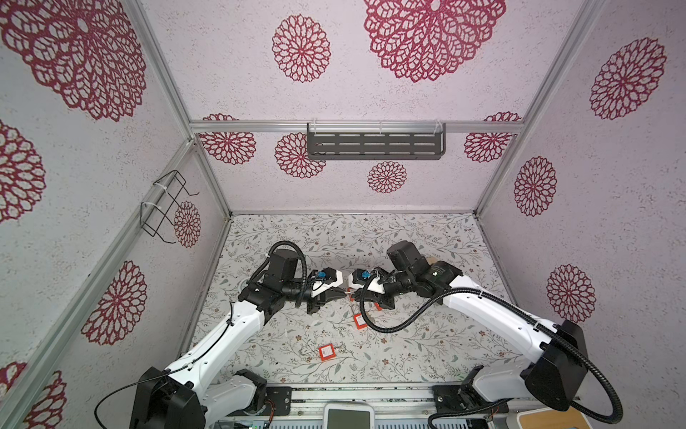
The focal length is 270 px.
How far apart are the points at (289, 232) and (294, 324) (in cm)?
42.1
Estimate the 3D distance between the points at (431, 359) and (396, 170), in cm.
72.5
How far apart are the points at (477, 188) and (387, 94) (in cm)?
60.6
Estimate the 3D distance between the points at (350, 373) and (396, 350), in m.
0.16
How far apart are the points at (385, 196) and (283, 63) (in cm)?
65.9
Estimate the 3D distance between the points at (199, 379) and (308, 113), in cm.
83.3
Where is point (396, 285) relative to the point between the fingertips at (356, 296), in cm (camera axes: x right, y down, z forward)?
9.2, -4.9, -9.8
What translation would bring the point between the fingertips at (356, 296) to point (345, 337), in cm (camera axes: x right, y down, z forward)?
-2.7, 16.3, 13.3
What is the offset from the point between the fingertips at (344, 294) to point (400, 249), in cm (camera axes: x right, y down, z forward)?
12.4, -12.7, -12.9
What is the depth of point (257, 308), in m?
0.54
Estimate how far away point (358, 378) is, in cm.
80.2
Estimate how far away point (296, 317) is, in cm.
91.8
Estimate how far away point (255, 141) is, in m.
1.00
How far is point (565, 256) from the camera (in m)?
0.82
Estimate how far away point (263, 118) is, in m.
0.94
